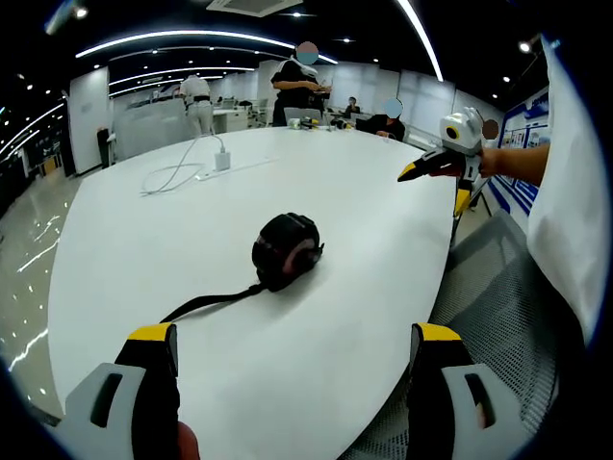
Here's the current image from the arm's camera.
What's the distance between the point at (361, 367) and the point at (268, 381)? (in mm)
Straight line: 99 millimetres.
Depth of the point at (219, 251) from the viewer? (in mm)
Somewhere near 294 millimetres.
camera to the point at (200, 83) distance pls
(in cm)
Maybe 189.3 centimetres.
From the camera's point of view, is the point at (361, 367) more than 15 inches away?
no
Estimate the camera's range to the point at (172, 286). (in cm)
Roughly 22.6 centimetres.
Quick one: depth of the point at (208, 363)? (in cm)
About 15.9 centimetres from the camera.
